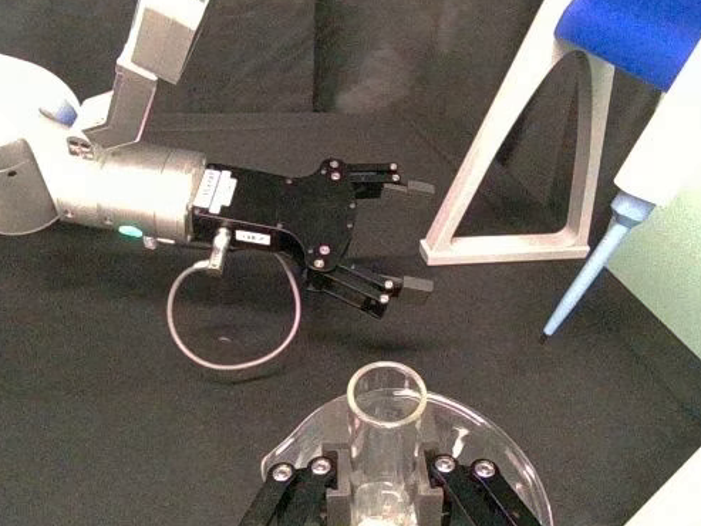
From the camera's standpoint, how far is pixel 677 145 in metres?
0.270

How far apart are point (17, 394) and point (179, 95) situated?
477 millimetres

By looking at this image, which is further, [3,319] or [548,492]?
[3,319]

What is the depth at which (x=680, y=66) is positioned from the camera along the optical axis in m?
0.303

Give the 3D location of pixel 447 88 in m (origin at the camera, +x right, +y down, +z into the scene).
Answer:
(0.140, -0.254, 0.808)

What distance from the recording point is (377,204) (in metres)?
0.583

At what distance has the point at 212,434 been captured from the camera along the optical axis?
1.118 ft

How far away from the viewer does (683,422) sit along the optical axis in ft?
1.293

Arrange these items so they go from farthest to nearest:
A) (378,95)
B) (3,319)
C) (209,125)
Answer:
(378,95), (209,125), (3,319)

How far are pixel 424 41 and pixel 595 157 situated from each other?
0.367m

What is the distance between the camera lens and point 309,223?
336mm

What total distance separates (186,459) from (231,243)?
129mm

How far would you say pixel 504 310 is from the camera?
0.471 meters

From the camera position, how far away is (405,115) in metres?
0.797

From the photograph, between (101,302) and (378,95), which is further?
(378,95)

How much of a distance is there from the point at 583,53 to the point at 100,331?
1.355 ft

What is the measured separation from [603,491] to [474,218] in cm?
30.2

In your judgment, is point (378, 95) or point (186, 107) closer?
point (186, 107)

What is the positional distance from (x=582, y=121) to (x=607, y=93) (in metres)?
0.033

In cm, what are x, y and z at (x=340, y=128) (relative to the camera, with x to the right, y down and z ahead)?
(-1.3, -17.9, 74.1)

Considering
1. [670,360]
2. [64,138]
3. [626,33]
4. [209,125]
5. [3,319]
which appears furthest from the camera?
[209,125]

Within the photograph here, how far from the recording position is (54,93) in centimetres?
34.2

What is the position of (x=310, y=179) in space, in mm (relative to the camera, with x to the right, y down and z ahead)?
(-26, -54, 357)
